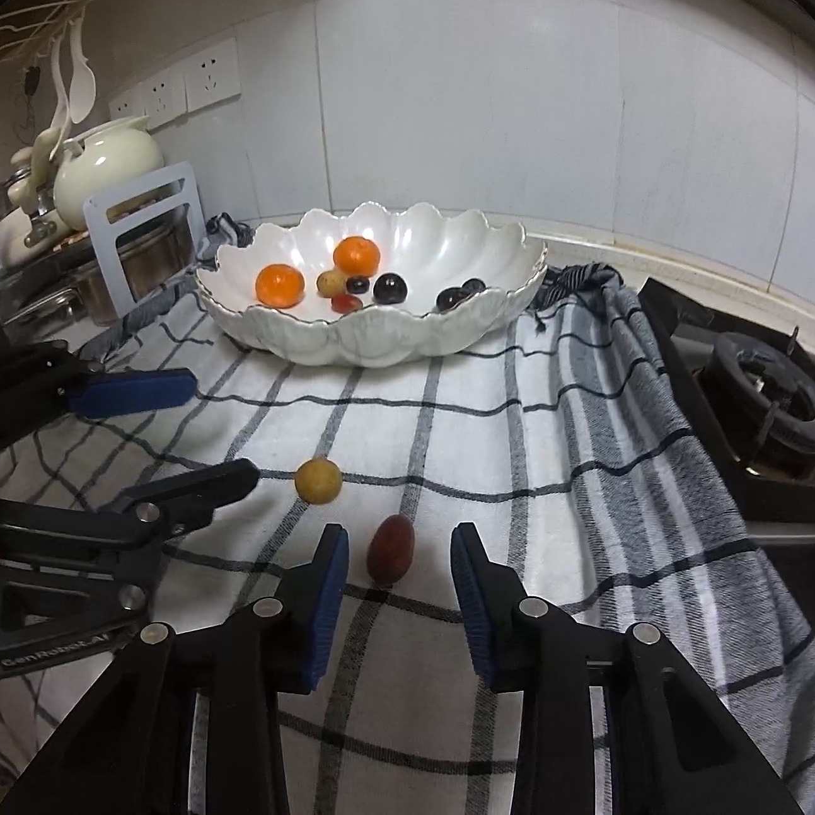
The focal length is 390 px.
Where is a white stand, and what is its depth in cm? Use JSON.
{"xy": [104, 232], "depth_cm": 27.4}
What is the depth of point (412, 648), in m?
0.133
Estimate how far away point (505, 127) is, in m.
0.307
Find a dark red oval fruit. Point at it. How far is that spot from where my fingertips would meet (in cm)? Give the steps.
Where the fingertips would meet: pixel (402, 536), depth ≈ 12.9 cm
Dark red oval fruit: pixel (391, 548), depth ≈ 15.4 cm
Forward = object depth − fingertip depth = 15.4 − 12.9 = 2.5 cm
Right of the fingertips ≈ -0.4 cm
Down from the fingertips ≈ 1.2 cm
Total distance = √(forward² + right² + down²) = √(2.5² + (-0.4)² + 1.2²) = 2.8 cm
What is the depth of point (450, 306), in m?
0.283
